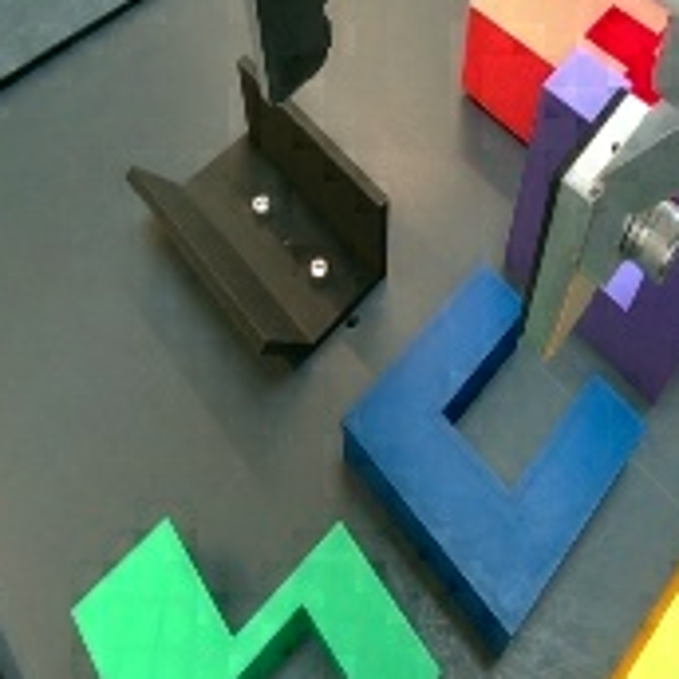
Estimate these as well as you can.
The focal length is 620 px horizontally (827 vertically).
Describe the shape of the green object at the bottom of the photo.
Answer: It has a zigzag outline, with angular points and a notch between them.
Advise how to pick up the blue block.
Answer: Grip across one of its arms
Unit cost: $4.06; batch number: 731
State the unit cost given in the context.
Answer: The unit cost is $4.06.
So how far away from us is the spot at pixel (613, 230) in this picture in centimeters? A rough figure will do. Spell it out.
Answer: Eleven centimetres
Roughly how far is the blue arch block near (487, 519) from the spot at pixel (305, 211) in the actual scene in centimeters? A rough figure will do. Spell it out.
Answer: Eighteen centimetres
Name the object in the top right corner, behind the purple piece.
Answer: A red block
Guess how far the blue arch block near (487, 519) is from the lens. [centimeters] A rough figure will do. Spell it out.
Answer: Twenty-six centimetres
